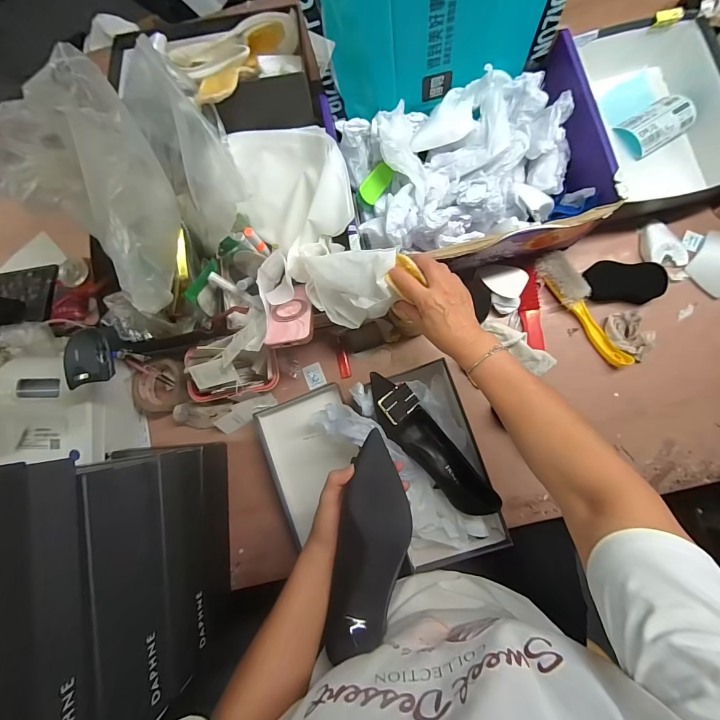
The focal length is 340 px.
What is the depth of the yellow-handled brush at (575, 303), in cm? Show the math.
Edge pixels: (543, 255), (630, 366)
Actual size across the line of sight ≈ 24.6 cm
Size in pixels = √((630 − 543)² + (366 − 255)²) = 141 px
Distance = focal length × actual size ÷ size in pixels = 340 × 24.6 ÷ 141 = 59.3 cm
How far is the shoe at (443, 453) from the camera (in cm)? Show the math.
Edge pixels: (371, 372), (489, 515)
Actual size across the line of sight ≈ 29.1 cm
Size in pixels = √((489 − 371)² + (515 − 372)²) = 185 px
Distance = focal length × actual size ÷ size in pixels = 340 × 29.1 ÷ 185 = 53.5 cm
